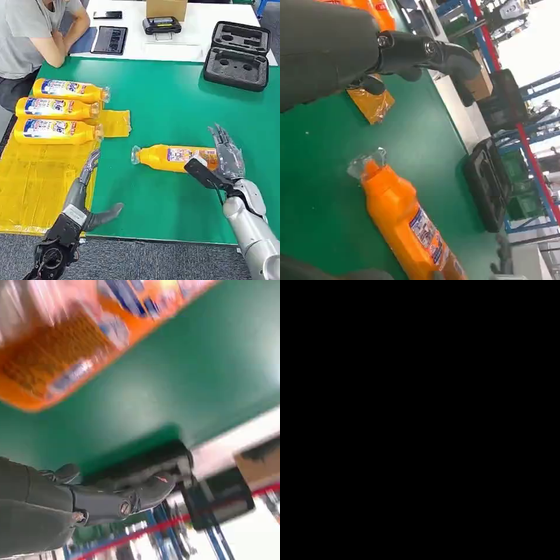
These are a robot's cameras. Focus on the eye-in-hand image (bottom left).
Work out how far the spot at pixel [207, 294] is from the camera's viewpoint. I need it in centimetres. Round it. Somewhere near 25 centimetres.
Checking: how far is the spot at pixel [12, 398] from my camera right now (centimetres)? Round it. Roughly 16 centimetres.
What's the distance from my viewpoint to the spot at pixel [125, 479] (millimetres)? Roughly 543 millimetres.
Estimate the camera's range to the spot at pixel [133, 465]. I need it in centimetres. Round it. That's 54 centimetres.
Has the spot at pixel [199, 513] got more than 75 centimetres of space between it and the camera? Yes.
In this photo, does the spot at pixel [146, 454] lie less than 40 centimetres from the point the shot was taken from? No.
